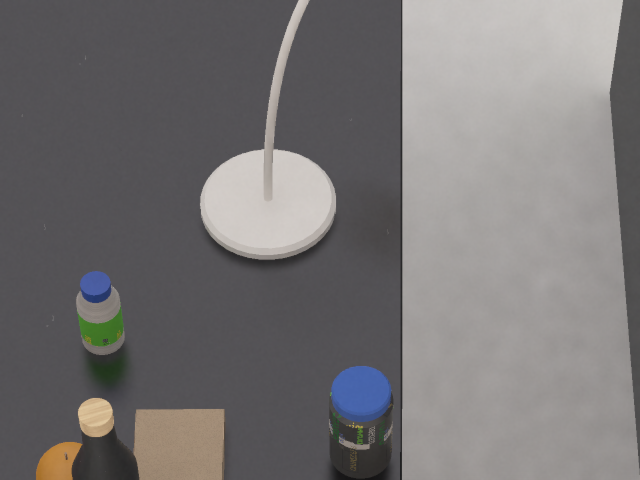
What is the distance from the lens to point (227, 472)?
2.11 metres

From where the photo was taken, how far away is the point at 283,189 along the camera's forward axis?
2.31 meters

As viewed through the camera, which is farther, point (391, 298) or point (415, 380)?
point (415, 380)

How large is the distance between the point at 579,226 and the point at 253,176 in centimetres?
109.2

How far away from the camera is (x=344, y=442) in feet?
6.74

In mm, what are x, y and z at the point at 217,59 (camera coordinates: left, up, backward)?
(117, 206, -2448)

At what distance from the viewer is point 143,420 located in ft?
6.95

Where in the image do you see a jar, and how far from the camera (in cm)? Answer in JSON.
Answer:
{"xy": [360, 422], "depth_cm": 202.5}

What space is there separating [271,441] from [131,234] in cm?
30.3

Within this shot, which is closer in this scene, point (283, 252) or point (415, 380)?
point (283, 252)

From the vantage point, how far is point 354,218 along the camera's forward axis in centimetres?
230.4

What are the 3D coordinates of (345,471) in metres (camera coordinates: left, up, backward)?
(-0.025, -0.226, -2.094)

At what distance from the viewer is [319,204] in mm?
2293

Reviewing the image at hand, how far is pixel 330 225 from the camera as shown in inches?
90.12

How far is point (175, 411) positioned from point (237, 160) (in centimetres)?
33.3

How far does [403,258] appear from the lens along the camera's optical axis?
3.27m

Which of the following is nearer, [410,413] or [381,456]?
[381,456]

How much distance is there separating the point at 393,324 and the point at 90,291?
318mm
